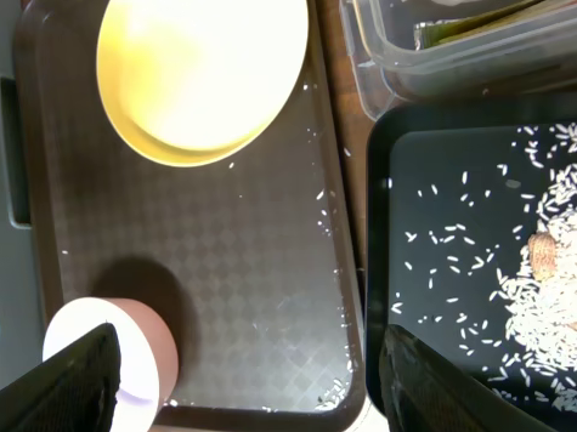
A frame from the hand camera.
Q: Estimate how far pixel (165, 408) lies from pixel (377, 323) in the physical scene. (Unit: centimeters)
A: 19.8 cm.
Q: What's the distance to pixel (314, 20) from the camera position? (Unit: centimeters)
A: 28.1 cm.
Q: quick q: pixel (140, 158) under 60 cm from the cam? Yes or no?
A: Yes.
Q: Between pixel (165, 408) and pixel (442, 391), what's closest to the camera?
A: Pixel (442, 391).
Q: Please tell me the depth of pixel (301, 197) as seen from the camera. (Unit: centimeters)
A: 28.8 cm.
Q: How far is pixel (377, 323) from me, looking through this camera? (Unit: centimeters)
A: 27.2 cm.
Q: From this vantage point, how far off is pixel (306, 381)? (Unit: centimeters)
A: 29.1 cm.
